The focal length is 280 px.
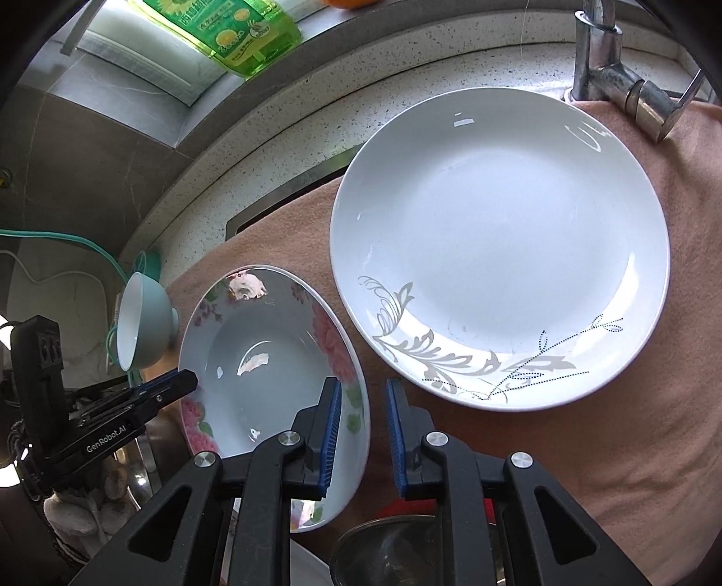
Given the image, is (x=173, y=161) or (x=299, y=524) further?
(x=173, y=161)

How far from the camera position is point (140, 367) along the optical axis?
222 millimetres

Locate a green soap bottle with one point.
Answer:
[235, 35]

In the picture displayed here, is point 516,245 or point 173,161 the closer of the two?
point 516,245

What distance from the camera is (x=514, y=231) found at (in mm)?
129

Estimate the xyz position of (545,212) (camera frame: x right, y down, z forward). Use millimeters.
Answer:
(99, -55, 121)

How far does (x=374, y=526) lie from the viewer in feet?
0.30

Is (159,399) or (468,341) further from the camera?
(159,399)

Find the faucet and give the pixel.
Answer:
[618,81]

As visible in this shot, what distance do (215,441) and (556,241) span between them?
0.27 metres

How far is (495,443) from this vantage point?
0.12 meters

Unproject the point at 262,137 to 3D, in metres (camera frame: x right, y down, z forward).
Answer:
(-0.126, -0.221, 0.282)

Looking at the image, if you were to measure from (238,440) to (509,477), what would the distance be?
0.20 meters

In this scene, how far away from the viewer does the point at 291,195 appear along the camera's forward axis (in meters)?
0.25

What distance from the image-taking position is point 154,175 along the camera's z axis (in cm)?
28.7

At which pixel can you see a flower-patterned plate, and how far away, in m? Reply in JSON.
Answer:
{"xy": [270, 352], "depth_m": 0.188}

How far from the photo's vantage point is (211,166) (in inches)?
11.90

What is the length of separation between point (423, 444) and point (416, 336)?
6.5 centimetres

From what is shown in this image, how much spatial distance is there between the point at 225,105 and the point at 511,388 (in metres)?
0.38

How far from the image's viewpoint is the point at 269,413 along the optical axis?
18.4cm
